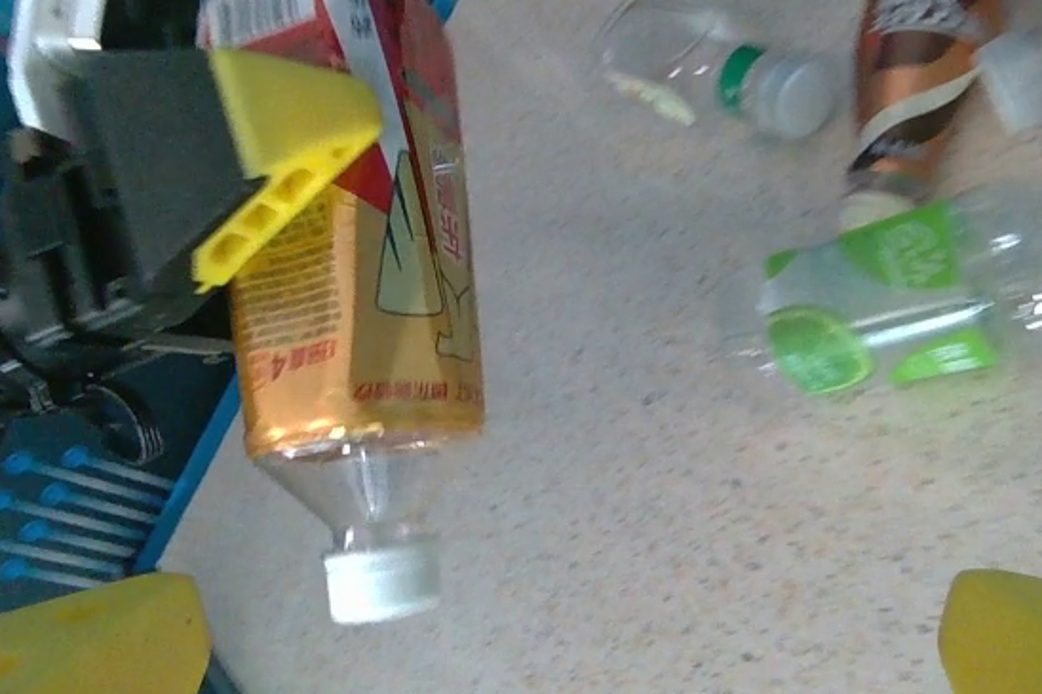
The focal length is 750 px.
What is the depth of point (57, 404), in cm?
23.3
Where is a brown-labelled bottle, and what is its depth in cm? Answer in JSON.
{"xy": [928, 2], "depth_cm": 31.7}
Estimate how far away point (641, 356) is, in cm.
41.1
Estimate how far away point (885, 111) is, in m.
0.325
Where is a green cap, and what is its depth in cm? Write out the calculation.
Location: (733, 78)
Edges: (725, 107), (748, 45)
Size in the image = √((748 − 725)² + (107 − 45)²) = 66 px
True size ≈ 3.3 cm
Depth = focal length × true size / size in the image = 750 × 3.3 / 66 = 37.5 cm
